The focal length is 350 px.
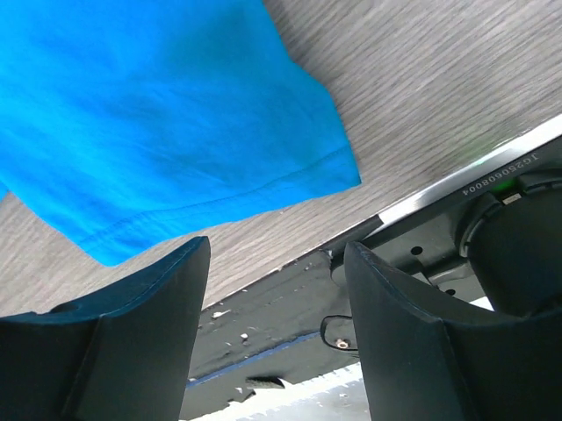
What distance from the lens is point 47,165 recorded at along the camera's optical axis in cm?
17.6

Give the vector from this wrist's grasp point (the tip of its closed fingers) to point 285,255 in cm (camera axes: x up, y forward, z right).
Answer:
(-0.9, 5.3, 0.5)

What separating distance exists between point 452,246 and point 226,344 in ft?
0.573

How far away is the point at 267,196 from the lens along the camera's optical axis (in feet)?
0.579

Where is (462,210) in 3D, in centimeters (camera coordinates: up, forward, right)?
(0.0, 16.7, 8.8)

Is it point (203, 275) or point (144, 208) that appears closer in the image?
point (203, 275)

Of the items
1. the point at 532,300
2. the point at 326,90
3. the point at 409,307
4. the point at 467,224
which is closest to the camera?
the point at 409,307

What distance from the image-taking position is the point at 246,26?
0.437 ft

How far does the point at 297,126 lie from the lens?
0.506 ft

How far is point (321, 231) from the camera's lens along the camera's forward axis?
0.622 ft

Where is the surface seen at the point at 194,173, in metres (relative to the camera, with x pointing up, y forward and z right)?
(0.019, 0.173, -0.044)

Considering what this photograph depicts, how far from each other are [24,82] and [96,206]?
6.7 cm

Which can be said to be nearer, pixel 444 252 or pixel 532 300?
pixel 532 300

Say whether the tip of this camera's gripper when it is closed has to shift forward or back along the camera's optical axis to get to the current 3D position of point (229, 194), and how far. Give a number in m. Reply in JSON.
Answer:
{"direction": "forward", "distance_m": 0.028}

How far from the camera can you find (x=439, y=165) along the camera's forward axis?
0.160 m

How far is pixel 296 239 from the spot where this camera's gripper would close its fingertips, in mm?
46

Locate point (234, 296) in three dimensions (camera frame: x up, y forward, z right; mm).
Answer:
(-57, 227, -31)

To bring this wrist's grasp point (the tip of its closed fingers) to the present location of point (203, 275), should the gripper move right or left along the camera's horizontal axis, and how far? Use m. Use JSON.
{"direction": "left", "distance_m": 0.030}

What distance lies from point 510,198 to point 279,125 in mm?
107

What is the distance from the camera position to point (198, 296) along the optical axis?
134 millimetres

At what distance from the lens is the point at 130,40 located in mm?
139

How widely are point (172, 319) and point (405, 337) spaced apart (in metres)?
0.066

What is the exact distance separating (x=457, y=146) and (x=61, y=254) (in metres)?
0.239

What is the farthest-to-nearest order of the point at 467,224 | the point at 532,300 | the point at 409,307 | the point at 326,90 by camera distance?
the point at 467,224 > the point at 326,90 > the point at 532,300 > the point at 409,307

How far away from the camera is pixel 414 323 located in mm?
75

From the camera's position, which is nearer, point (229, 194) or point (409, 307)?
point (409, 307)

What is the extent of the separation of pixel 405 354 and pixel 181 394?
0.075 m
